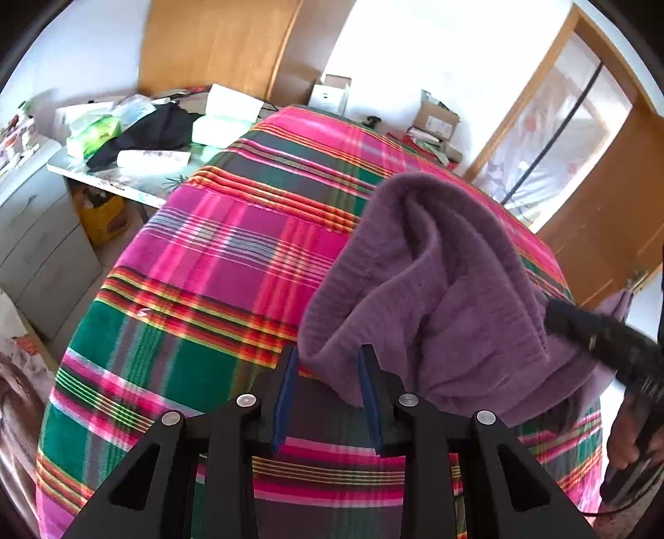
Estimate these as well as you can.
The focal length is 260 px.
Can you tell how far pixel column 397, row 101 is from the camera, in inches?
The depth is 41.4 in.

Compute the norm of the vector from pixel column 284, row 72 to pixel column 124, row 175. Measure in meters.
I'd say 0.745 m.

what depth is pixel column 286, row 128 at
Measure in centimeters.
Around 31.3 cm.

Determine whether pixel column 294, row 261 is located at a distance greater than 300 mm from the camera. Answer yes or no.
No.

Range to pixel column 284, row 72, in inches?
28.0 in or so.

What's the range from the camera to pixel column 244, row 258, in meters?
It's roughly 0.175 m from the lens.

